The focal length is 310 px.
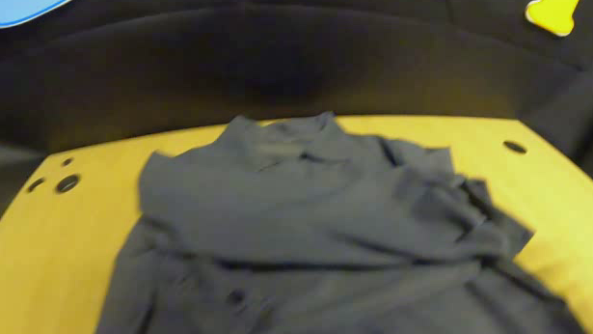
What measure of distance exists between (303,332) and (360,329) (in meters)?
0.044

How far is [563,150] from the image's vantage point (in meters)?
0.588

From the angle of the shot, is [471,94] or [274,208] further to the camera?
[471,94]

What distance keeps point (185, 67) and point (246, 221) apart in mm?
295

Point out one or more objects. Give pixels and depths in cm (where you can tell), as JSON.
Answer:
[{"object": "yellow wooden table", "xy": [29, 289]}, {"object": "black cloth wall", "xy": [318, 56], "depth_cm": 44.6}]

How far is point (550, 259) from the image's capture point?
0.236 metres

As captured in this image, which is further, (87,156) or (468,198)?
(87,156)

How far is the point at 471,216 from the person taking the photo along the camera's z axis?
0.254 m

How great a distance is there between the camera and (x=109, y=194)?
1.299 feet

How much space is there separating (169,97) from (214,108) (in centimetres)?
8.3

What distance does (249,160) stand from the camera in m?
0.437

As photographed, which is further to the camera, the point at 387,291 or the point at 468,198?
the point at 468,198

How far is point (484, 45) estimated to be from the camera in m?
0.407

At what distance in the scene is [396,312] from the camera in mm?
212

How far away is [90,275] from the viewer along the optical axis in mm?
266

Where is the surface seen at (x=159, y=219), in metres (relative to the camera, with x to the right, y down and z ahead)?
(-0.160, 0.062, 0.329)

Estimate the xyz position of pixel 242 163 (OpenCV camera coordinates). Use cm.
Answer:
(-7.6, -0.7, 43.3)

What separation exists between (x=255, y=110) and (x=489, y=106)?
45.5 cm
